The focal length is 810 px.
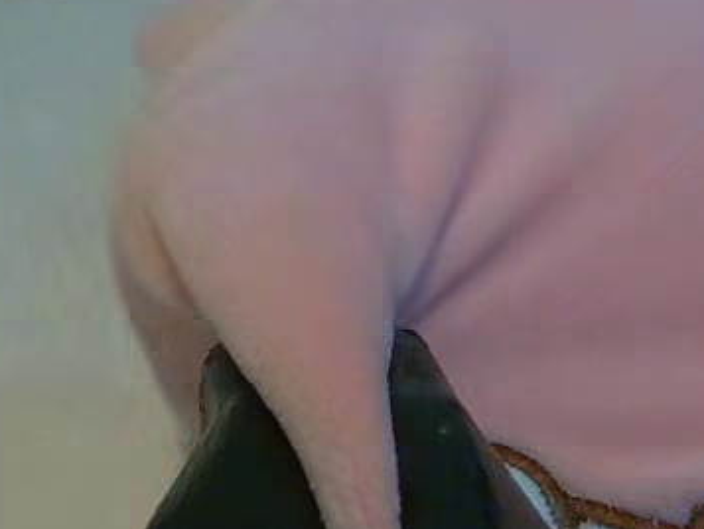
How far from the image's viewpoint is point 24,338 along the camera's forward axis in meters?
0.432

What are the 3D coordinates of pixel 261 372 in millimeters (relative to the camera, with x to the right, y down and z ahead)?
(-8, 10, 71)

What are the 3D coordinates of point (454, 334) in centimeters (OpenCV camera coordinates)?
(1.3, 0.9, 10.9)

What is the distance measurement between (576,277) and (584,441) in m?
0.022

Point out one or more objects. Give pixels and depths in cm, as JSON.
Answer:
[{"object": "pink pillow", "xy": [570, 210], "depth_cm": 12.0}]

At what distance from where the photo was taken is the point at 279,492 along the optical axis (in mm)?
61

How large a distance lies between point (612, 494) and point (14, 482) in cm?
31.3

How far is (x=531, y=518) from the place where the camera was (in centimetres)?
6.5

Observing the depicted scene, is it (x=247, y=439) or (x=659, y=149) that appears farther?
(x=659, y=149)

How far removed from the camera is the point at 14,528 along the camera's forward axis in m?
0.327

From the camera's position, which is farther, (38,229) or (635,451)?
(38,229)

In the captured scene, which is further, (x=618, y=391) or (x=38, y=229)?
(x=38, y=229)

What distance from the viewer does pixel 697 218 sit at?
0.115 m

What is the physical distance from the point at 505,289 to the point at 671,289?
0.023 metres

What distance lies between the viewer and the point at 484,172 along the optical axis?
0.395ft

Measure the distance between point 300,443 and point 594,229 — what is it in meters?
0.069

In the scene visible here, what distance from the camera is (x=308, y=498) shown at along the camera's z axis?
0.201 ft

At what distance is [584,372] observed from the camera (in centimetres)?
10.9
